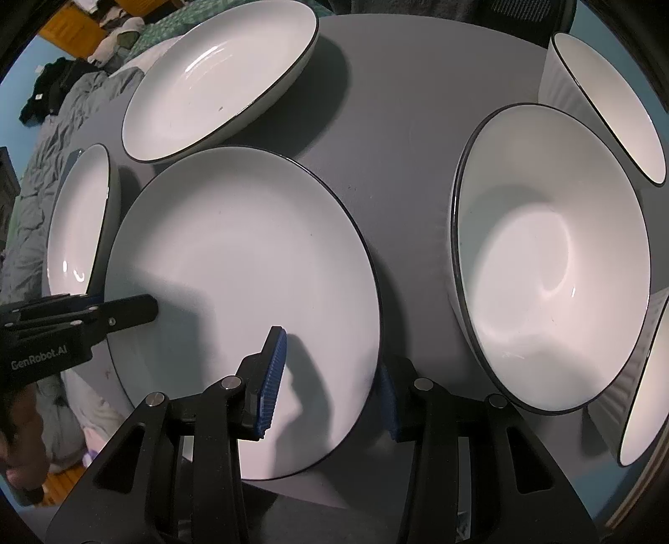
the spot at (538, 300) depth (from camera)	4.1in
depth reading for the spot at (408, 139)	5.1in
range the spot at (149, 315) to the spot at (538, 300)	9.3in
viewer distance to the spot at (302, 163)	5.6in
